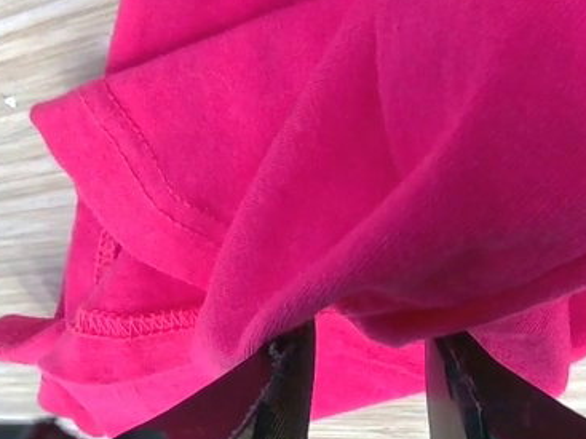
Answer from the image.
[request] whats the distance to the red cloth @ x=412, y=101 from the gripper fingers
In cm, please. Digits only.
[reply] 7.1
